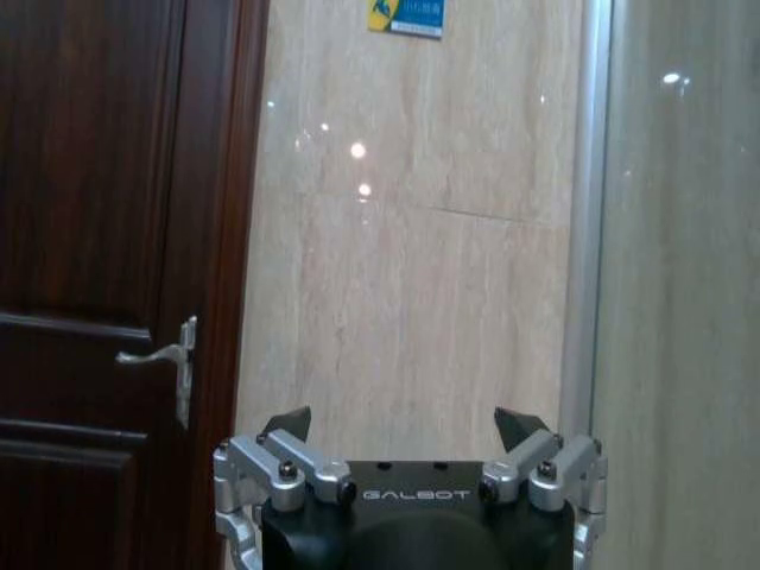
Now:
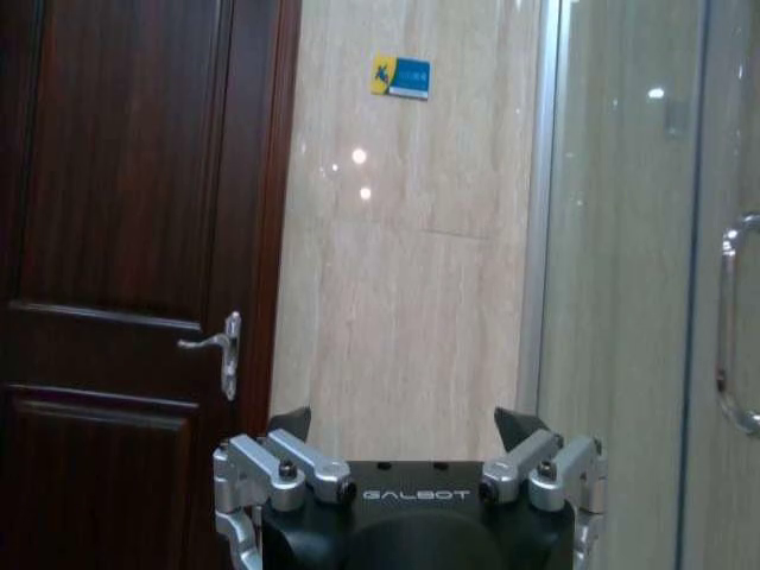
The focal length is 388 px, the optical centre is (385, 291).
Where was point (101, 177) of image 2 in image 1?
[20, 143]
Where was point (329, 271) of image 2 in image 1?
[312, 263]
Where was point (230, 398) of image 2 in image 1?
[186, 427]
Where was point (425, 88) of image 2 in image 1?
[439, 23]
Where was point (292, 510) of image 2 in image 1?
on the gripper
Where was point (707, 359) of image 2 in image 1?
out of view
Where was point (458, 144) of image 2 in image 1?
[482, 97]
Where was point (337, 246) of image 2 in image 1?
[323, 230]
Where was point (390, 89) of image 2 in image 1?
[392, 25]
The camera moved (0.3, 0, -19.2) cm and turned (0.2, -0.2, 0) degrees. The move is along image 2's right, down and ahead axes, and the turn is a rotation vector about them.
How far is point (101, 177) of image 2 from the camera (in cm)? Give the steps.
Same point in image 1: (20, 143)
Lens distortion: small, but non-square pixels can throw off triangulation
Estimated depth: about 88.1 cm
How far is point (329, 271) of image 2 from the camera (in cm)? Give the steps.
Same point in image 1: (312, 263)
Lens distortion: small
Corrected for the turn = (312, 263) rotated by (-0.2, 0.2, 0) degrees = (313, 264)
Disparity in x = 313 - 329 = -16 px
Pixels from centre = 313 - 385 = -72 px
Depth = (focal length * move right - pixels from centre * move ahead) / disparity = (388 * 0.3 - (-72) * (-19.2)) / (-16) = (116.4 - 1382.4) / (-16) = -1266 / (-16) = 79.1 cm
